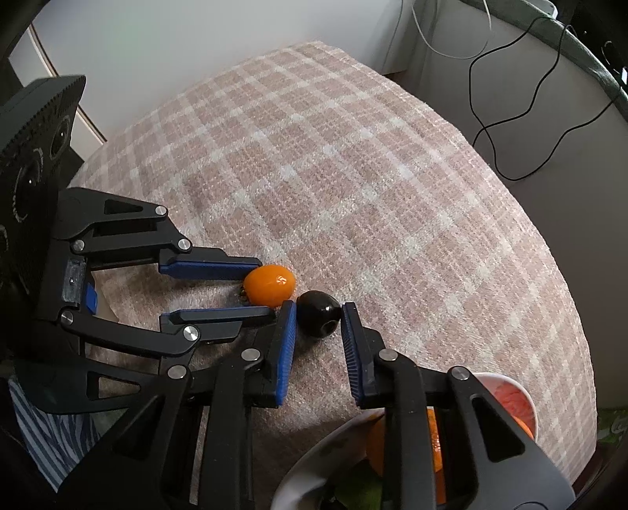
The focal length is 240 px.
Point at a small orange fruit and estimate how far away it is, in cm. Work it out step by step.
Pixel: (269, 285)
Endpoints: (243, 281), (294, 289)
Apparent size = √((294 − 243)² + (289 − 281)²) = 52 px
Physical size ≈ 2.8 cm
Distance from the camera = focal length × physical size / apparent size = 240 × 2.8 / 52 = 12.9 cm
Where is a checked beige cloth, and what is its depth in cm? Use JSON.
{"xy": [299, 160], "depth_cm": 17.7}
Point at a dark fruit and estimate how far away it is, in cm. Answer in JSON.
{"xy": [319, 310], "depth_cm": 11.8}
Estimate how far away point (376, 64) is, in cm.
39.2
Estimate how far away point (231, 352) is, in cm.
12.7
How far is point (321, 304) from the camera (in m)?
0.12
